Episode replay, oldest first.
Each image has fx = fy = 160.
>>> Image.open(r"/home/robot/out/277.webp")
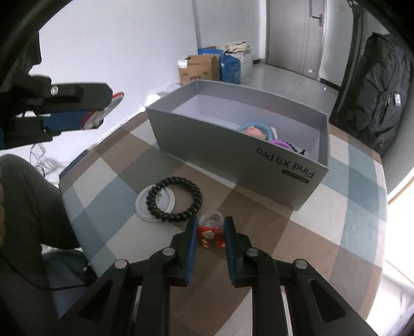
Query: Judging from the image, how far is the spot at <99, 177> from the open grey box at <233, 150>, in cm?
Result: 17.7 cm
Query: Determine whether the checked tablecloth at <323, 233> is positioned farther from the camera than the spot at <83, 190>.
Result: nope
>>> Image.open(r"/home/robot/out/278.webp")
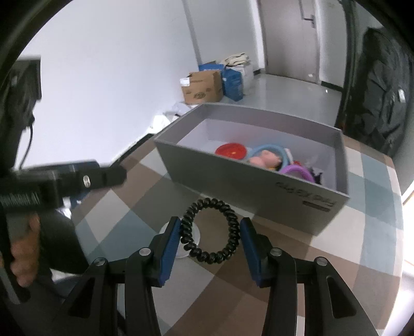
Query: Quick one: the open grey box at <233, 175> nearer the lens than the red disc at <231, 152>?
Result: yep
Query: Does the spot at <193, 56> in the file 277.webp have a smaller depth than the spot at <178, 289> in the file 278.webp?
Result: nope
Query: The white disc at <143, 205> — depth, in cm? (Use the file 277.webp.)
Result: 14.8 cm
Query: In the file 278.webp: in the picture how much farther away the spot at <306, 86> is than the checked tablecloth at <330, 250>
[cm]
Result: 141.0 cm
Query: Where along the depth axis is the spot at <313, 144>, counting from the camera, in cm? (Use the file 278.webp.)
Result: 15.6 cm
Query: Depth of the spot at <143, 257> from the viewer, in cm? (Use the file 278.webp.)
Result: 6.7 cm
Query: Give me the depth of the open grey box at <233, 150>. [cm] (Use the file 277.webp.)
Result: 12.8 cm
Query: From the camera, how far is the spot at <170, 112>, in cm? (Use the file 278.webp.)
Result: 110.3 cm
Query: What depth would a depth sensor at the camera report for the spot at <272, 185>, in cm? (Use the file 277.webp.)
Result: 13.2 cm
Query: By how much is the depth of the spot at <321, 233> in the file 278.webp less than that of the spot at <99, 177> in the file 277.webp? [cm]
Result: 5.7 cm
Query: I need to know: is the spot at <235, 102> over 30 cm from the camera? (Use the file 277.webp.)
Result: nope
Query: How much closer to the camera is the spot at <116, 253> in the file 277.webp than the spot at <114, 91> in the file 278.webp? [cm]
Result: 59.4 cm
